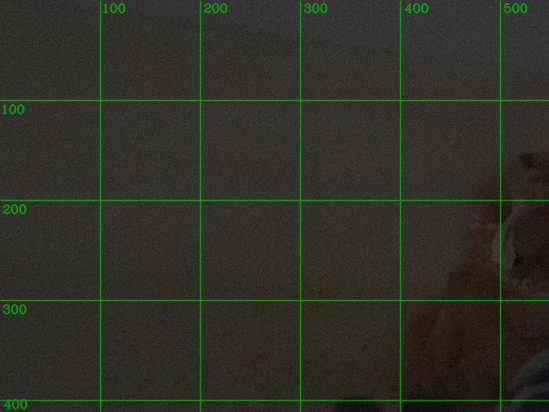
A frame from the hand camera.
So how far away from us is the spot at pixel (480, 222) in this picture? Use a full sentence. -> The estimated depth of the spot at pixel (480, 222) from the camera is 13.1 inches.
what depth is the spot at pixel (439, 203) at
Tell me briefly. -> The spot at pixel (439, 203) sits 19.2 inches from the camera.
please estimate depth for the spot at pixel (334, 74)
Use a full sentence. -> Measured from the camera, the spot at pixel (334, 74) is 24.3 inches away.
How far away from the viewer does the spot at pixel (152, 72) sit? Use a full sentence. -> As far as I can tell, the spot at pixel (152, 72) is 24.1 inches from the camera.
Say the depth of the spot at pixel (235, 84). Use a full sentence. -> Along the camera's viewing axis, the spot at pixel (235, 84) is 23.7 inches out.
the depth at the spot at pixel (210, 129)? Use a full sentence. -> From the viewpoint of this photo, the spot at pixel (210, 129) is 21.7 inches away.
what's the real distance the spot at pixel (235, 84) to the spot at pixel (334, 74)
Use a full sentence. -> The 3D distance between the spot at pixel (235, 84) and the spot at pixel (334, 74) comes to 2.6 inches.
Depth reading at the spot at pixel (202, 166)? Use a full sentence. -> The range from the camera to the spot at pixel (202, 166) is 20.2 inches.
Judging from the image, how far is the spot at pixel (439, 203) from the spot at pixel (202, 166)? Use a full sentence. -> Between the spot at pixel (439, 203) and the spot at pixel (202, 166), the distance is 5.0 inches.
